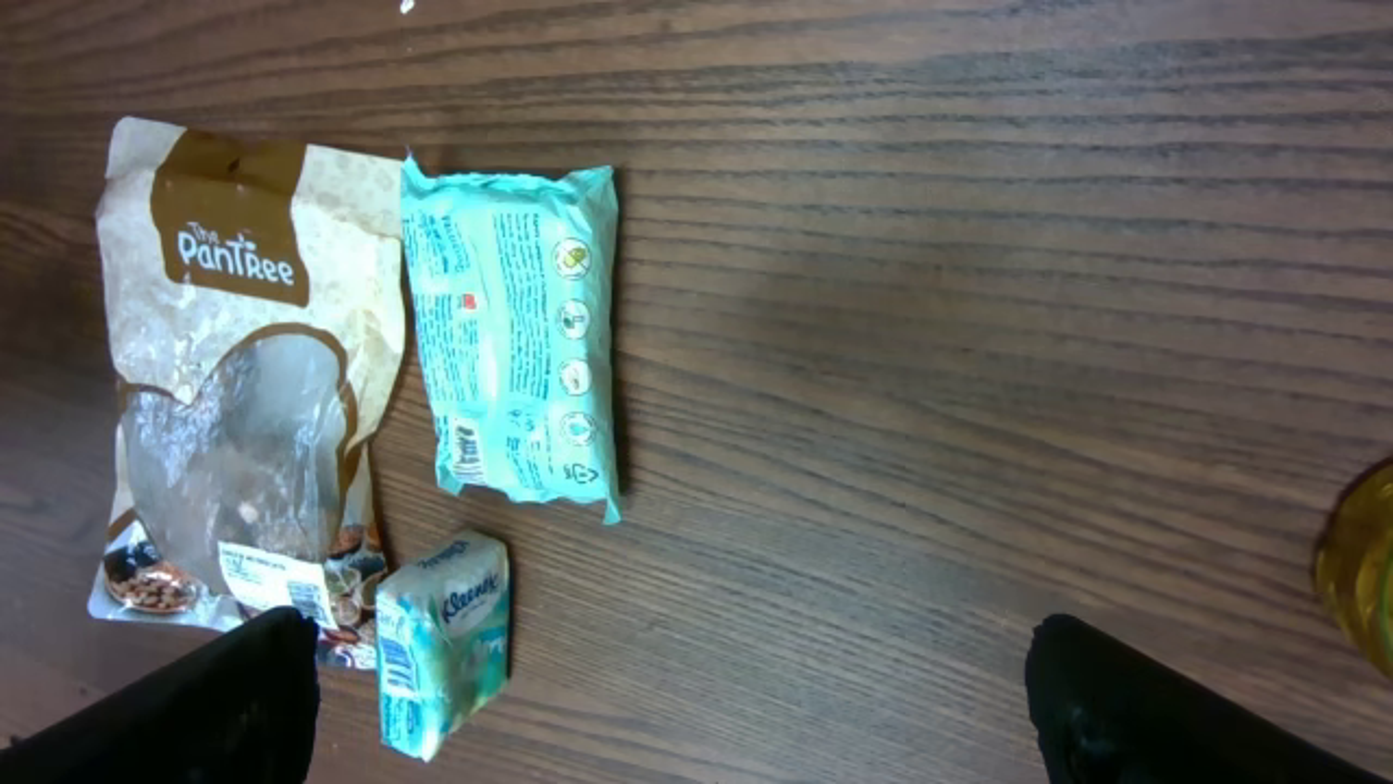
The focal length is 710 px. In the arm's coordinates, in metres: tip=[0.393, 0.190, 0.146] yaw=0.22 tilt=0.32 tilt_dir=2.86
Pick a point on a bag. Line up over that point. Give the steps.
Bag: pixel (240, 347)
Going straight down, the gripper lands at: (820, 375)
Offset right in the picture ≈ -0.238 m
Offset up in the picture ≈ -0.003 m
Picture right, in the arm's axes = (cos(yaw), sin(yaw)) = (cos(0.22), sin(0.22)) = (0.976, 0.218)
Picture up, in the arm's axes = (-sin(yaw), cos(yaw)) = (-0.218, 0.976)
Move = offset right × picture right + offset up × picture up = -0.238 × (0.976, 0.218) + (-0.003) × (-0.218, 0.976) = (-0.232, -0.055) m
New position = tip + move = (0.393, 0.190) + (-0.232, -0.055) = (0.161, 0.135) m
Length of the move = √((-0.232)² + (-0.055)²) = 0.238 m
Lined up to begin with (within 0.02 m)? 0.238 ≥ 0.02, so no
